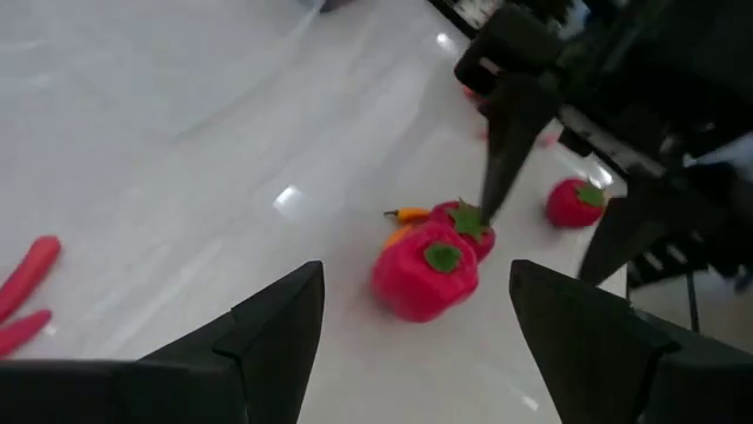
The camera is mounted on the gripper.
required jaw opening for the red pepper near (x=425, y=275): 8.1 centimeters.
depth to the red pepper near (x=425, y=275): 27.9 centimeters.
